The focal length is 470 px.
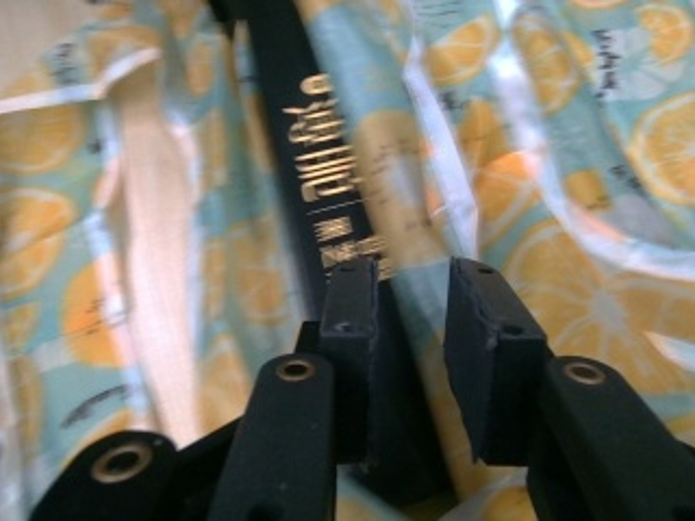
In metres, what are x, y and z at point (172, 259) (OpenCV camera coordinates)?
(-0.071, 0.000, 0.195)

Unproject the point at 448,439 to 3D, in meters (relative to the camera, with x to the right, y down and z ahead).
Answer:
(0.022, 0.040, 0.104)

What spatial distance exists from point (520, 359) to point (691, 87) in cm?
18.9

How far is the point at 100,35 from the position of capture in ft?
0.693

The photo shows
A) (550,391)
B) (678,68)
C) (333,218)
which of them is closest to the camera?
(550,391)

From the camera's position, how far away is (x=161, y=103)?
215mm

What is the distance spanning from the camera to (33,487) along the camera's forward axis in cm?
16.9

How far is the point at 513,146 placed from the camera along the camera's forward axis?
0.193 meters

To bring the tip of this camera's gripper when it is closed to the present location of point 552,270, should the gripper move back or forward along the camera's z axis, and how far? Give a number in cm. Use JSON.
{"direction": "forward", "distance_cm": 5.8}

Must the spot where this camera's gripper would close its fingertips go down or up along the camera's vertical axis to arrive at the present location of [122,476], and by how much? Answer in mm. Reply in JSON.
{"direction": "down", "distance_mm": 19}

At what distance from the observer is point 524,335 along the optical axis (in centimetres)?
7.2

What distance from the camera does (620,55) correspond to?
0.672 feet

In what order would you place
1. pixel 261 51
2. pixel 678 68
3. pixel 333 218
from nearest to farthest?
pixel 333 218 → pixel 261 51 → pixel 678 68

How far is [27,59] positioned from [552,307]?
276 millimetres

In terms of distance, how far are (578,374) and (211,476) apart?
0.175 feet

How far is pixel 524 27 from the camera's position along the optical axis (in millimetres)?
213

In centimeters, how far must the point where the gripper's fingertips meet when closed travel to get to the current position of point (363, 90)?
7.8

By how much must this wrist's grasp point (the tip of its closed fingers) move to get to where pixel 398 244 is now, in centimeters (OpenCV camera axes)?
(0.1, -1.1, 1.6)

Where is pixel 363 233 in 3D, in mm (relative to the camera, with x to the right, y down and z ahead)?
(5, -7, 129)

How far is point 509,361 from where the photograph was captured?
7.2 cm

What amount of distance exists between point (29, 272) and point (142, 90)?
0.092m

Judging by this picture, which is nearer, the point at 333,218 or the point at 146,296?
the point at 333,218

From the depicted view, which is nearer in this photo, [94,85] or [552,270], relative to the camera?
[552,270]

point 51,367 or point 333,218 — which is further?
point 51,367

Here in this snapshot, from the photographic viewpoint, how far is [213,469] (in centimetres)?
6.3

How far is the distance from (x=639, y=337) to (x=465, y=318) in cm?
11.2

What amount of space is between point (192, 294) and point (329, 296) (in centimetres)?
11.7
